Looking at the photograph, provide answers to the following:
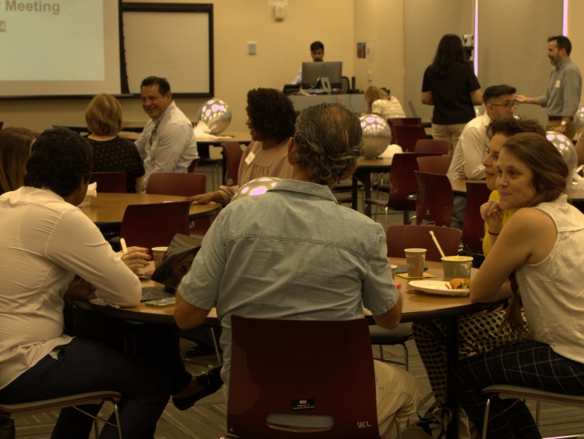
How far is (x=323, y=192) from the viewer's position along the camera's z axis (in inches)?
98.4

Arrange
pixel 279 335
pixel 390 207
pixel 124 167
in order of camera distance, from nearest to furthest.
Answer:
pixel 279 335, pixel 124 167, pixel 390 207

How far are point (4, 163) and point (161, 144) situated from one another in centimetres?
288

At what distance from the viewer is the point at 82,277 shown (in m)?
2.88

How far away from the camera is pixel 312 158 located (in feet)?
8.18

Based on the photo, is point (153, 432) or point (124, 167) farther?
point (124, 167)

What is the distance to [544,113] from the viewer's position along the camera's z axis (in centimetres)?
1247

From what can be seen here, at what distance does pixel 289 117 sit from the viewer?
4.70m

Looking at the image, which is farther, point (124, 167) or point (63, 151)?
point (124, 167)

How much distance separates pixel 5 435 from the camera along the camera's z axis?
3.13 m

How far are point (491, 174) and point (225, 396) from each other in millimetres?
1676

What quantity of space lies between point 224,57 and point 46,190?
12412 millimetres

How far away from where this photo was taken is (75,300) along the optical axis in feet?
9.85

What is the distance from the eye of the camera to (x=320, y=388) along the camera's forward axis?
7.94 feet

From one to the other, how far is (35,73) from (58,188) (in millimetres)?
11538

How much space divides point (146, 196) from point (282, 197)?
2981 millimetres

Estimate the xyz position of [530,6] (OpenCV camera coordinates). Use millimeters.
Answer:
(3091, -2764, 12430)

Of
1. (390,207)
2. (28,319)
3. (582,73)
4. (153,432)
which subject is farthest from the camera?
(582,73)

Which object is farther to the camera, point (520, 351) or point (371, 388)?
point (520, 351)

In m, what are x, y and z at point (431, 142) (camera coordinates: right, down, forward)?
(1.17, -0.64, 8.10)

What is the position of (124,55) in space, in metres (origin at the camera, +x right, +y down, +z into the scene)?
(-2.44, -2.39, 14.38)

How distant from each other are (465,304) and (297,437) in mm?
676

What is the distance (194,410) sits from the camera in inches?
168
